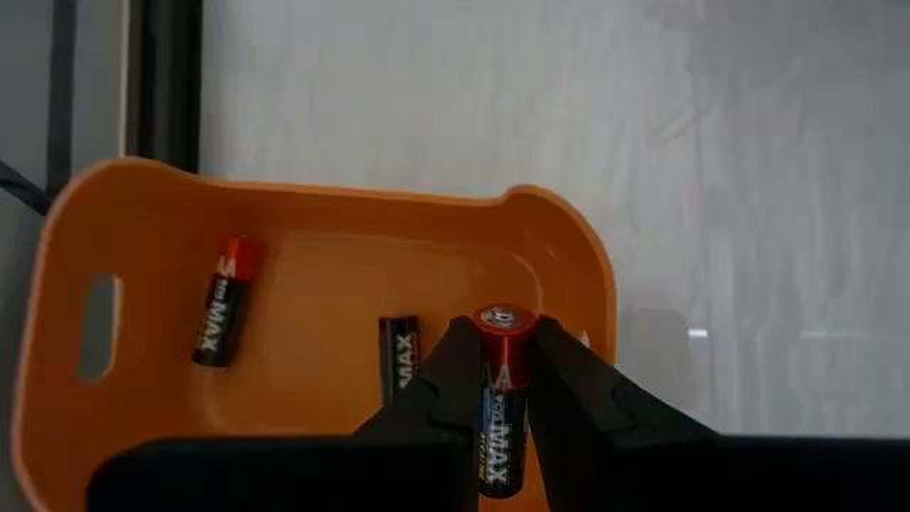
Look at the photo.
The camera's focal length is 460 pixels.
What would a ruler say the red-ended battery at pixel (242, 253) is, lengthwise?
4.8 cm
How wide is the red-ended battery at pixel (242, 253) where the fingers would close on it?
1.3 cm
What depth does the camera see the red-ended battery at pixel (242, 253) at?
16.5 cm
